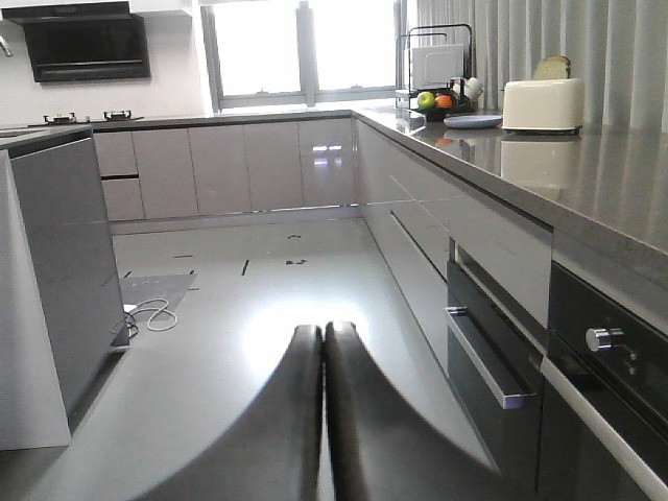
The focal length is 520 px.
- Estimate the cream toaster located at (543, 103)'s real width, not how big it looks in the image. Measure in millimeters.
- 137 mm
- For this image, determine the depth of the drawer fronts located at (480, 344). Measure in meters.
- 1.237 m
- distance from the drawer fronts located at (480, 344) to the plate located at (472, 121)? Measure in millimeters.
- 899 mm
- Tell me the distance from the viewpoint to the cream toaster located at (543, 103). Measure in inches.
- 58.5 in
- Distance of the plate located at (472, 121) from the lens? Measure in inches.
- 72.2 in
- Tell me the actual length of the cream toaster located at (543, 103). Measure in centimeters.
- 22.4 cm
